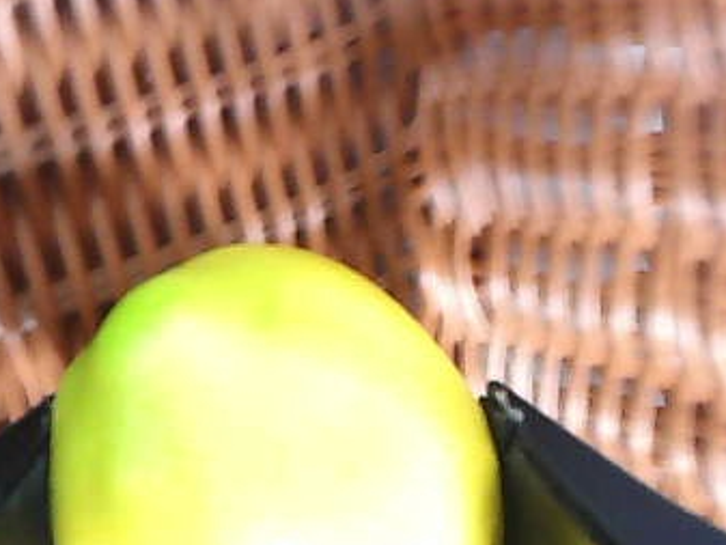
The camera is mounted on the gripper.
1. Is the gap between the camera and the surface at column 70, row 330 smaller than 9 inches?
Yes
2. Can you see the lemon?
Yes
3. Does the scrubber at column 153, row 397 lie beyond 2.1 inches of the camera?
I don't see a scrubber.
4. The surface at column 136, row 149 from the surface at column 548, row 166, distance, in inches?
2.3 inches
